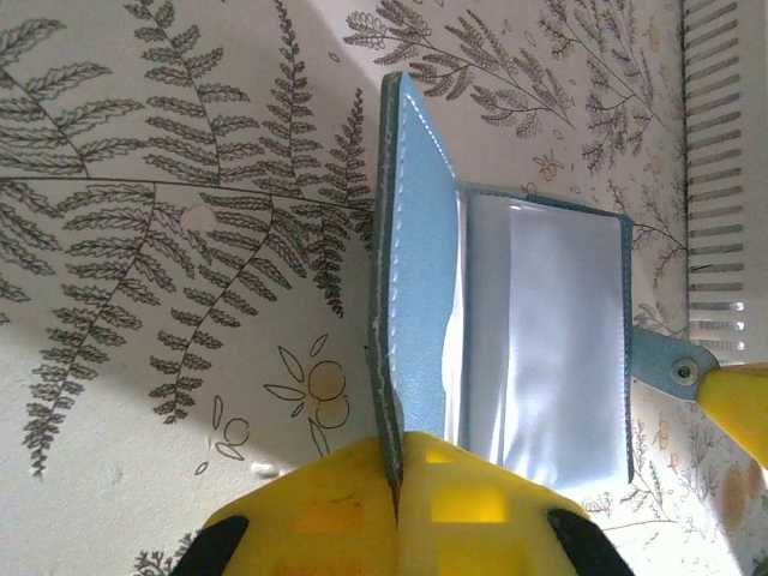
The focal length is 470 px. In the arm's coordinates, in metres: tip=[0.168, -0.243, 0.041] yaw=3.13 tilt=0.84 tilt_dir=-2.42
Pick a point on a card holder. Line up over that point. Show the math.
Card holder: at (502, 300)
Where the gripper would land: (324, 434)
Offset right in the image ~ 0.053 m
Offset up in the image ~ 0.034 m
Image right, in the arm's axes = (cos(yaw), sin(yaw)) = (cos(3.13), sin(3.13)) = (-1.000, 0.012)
Image up, in the arm's axes = (-sin(yaw), cos(yaw)) = (-0.012, -1.000)
Move = offset right * image right + offset up * image up = 0.053 * (-1.000, 0.012) + 0.034 * (-0.012, -1.000) = (-0.053, -0.033) m
New position = tip + move = (0.168, -0.243) + (-0.053, -0.033) = (0.115, -0.276) m
Distance to move = sqrt((-0.053)**2 + (-0.033)**2) = 0.062 m
Lined up already (within 0.02 m)? 0.062 >= 0.02, so no
